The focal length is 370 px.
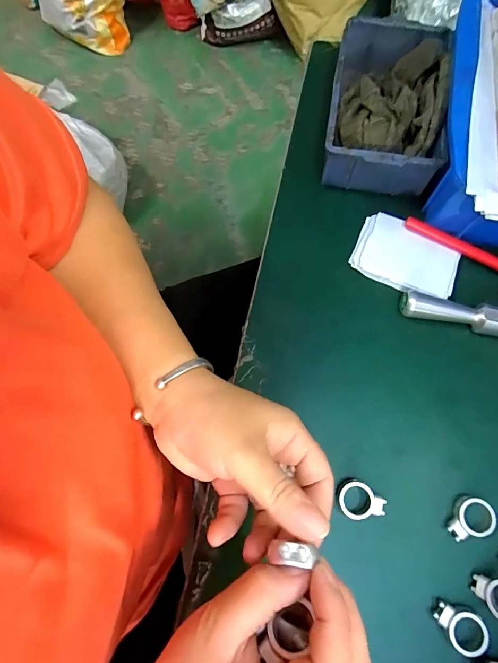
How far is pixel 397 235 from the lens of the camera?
314 millimetres

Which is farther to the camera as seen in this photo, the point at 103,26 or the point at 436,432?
the point at 103,26

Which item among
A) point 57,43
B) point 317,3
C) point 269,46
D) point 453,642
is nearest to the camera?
point 453,642

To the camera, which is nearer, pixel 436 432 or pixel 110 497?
pixel 110 497

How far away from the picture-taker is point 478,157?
0.240 m

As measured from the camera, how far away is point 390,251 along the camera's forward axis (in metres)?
0.311

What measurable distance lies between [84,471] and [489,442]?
11.05 inches

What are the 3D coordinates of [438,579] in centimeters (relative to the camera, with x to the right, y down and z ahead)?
(13.4, 17.6, 26.1)

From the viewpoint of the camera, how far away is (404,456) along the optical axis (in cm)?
27.8

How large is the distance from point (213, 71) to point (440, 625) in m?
1.540

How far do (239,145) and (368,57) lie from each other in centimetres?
92.7

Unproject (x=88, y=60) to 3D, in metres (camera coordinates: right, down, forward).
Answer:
(-0.611, -1.034, 1.410)

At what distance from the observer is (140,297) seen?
0.794 feet

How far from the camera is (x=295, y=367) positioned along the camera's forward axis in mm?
301

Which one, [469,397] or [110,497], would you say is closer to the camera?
[110,497]

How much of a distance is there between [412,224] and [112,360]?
0.844ft

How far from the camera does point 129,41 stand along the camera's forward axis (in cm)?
134.8

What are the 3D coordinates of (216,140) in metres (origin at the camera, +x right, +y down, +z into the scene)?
(-0.104, -0.618, 1.196)

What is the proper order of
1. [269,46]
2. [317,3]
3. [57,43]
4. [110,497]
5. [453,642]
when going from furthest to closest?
[57,43]
[269,46]
[317,3]
[453,642]
[110,497]

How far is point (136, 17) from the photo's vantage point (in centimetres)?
142.4

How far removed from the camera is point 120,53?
4.529 feet

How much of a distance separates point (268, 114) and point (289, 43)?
0.311 m

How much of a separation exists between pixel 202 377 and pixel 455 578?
232mm
